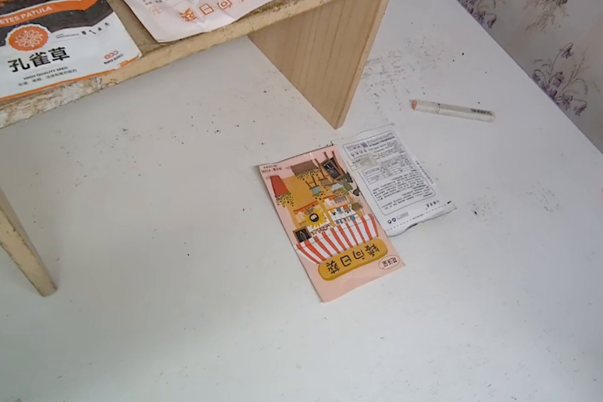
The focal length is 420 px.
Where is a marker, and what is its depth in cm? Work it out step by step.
Position in the image: (459, 111)
Opposite edges: (411, 104), (495, 117)
Apparent span = √((495 − 411)² + (117 − 104)²) = 85 px
Actual span ≈ 13.4 cm
Depth = focal length × actual span / apparent span = 420 × 13.4 / 85 = 66.2 cm
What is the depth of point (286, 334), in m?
0.427
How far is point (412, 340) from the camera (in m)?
0.450
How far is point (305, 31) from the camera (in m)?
0.532
